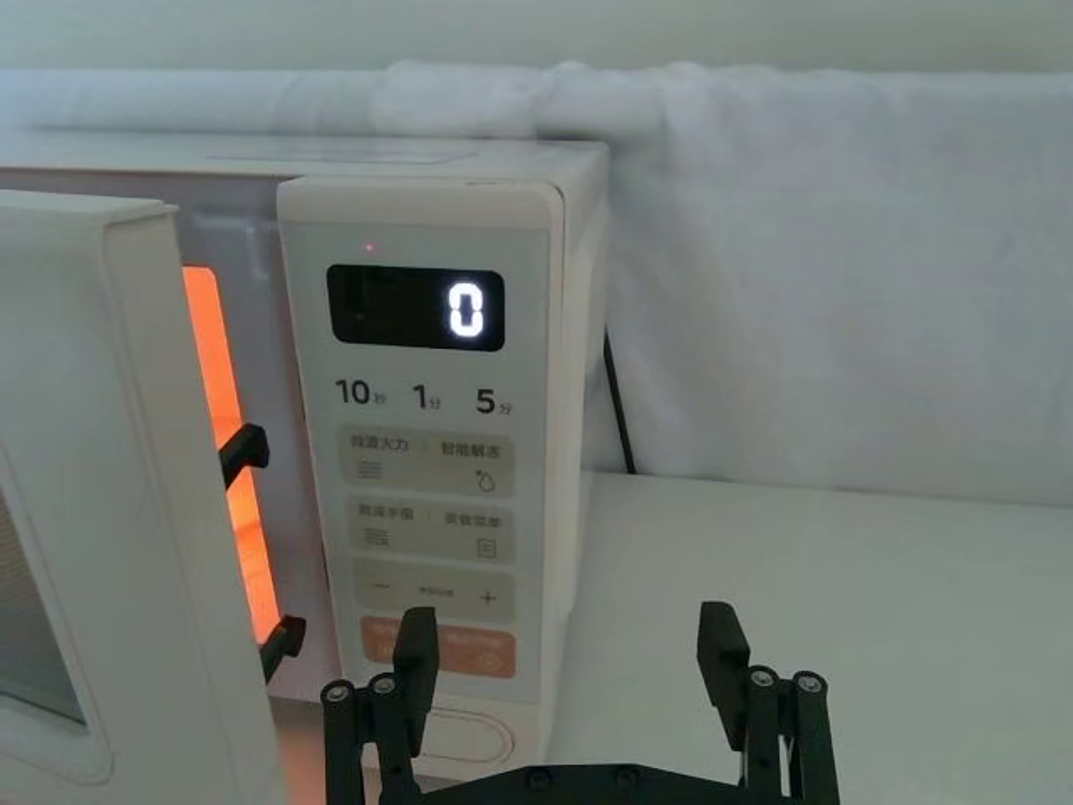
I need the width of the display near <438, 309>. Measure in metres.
0.023 meters
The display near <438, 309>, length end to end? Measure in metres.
0.052 meters
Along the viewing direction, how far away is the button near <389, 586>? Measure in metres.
0.233 meters
